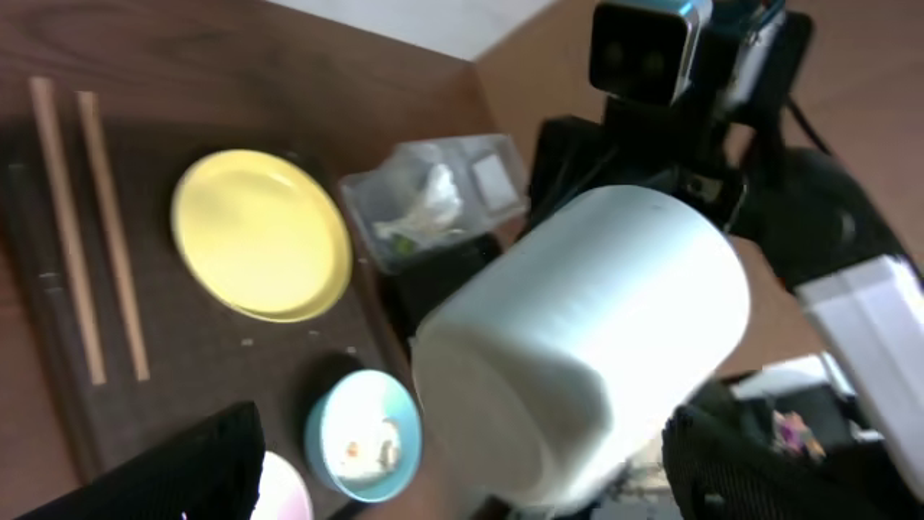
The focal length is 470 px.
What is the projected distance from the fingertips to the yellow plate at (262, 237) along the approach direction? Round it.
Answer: 37 centimetres.
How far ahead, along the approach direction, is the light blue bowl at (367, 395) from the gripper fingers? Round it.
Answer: 31 centimetres.
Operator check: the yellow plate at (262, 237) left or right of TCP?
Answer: Left.
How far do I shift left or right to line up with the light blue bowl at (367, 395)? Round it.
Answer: Left by 10 centimetres.
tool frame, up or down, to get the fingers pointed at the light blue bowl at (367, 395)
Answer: Down.
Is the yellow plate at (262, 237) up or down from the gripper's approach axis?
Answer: Down.
